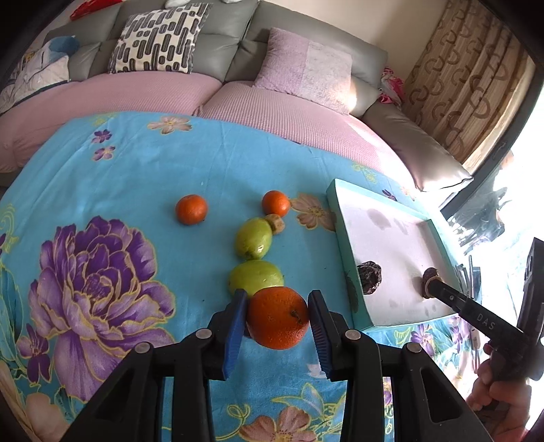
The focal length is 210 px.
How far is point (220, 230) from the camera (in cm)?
22.6
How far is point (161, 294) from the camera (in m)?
0.16
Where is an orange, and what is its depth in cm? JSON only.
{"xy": [276, 318], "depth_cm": 10.1}
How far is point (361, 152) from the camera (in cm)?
53.7
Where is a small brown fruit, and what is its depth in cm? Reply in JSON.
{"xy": [274, 220], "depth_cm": 23.8}
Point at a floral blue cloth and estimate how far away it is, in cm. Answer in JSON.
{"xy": [101, 267], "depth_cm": 14.7}
